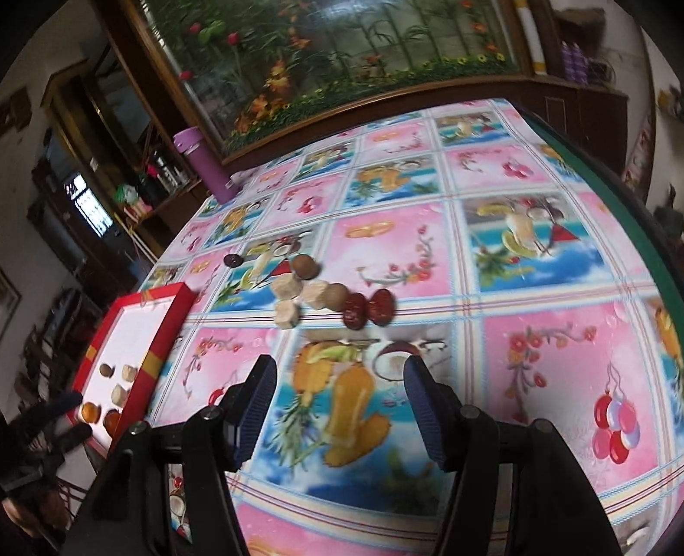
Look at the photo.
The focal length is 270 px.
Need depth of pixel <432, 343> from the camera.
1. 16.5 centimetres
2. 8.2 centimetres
1. 16.5 centimetres
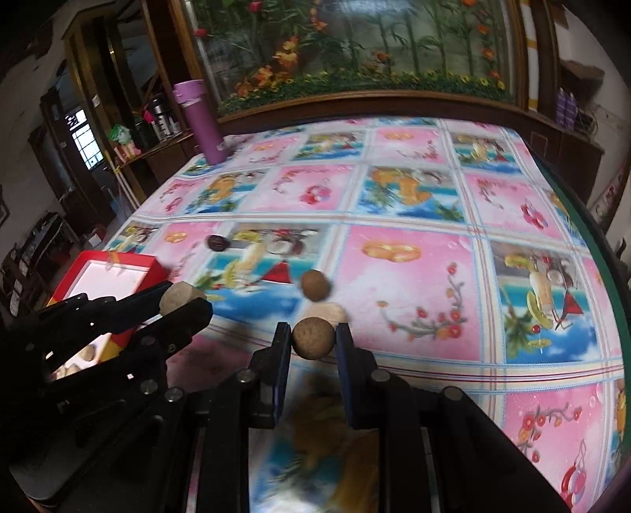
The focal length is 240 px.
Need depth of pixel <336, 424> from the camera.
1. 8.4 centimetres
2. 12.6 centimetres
2. 12.6 centimetres
